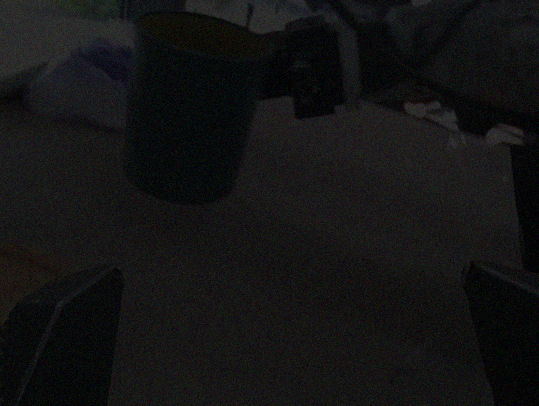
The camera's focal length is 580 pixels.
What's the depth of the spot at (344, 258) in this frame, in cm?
The depth at the spot at (344, 258) is 37.9 centimetres.
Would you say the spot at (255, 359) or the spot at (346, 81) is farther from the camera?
As for the spot at (255, 359) and the spot at (346, 81), the farther away is the spot at (346, 81).
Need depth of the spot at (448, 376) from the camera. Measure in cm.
The depth at the spot at (448, 376) is 29.9 centimetres.
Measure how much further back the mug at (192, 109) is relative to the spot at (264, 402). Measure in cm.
The range offset of the mug at (192, 109) beyond the spot at (264, 402) is 9.0 centimetres.
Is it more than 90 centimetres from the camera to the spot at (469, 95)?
no
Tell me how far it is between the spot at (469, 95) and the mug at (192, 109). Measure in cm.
The 3D distance between the spot at (469, 95) and the mug at (192, 109) comes to 17.5 centimetres.
